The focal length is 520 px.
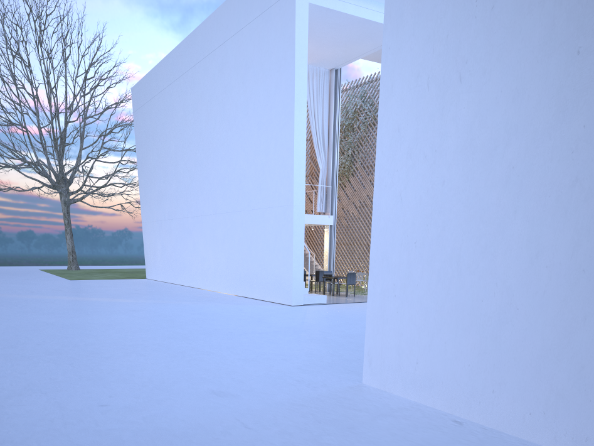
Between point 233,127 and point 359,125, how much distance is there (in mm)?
3847

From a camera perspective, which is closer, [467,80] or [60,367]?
[467,80]

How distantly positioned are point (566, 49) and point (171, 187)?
34.8ft

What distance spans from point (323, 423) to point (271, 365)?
137 centimetres

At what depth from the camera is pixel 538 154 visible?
240cm

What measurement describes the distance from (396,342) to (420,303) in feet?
0.95

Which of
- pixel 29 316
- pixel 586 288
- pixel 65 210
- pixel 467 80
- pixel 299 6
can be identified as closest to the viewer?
pixel 586 288

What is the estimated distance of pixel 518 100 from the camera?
8.27 feet

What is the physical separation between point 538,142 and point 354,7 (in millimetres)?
6530

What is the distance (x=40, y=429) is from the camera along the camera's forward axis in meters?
2.26

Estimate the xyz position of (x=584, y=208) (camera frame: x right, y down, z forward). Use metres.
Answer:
(1.11, -0.04, 2.18)

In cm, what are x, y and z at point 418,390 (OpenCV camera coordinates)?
(69, 88, 281)

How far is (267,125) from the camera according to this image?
8603 millimetres

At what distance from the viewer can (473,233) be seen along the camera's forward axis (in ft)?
8.61

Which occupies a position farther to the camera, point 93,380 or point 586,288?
point 93,380

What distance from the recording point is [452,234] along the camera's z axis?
2736mm

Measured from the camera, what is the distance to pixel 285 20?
8221mm

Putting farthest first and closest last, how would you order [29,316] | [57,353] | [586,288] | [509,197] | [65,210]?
1. [65,210]
2. [29,316]
3. [57,353]
4. [509,197]
5. [586,288]

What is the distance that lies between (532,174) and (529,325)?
61 centimetres

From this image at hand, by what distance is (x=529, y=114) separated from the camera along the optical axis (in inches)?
97.1

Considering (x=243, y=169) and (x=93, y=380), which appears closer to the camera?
(x=93, y=380)

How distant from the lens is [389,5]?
10.8 ft

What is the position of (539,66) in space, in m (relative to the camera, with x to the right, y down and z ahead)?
(0.96, -0.57, 2.46)
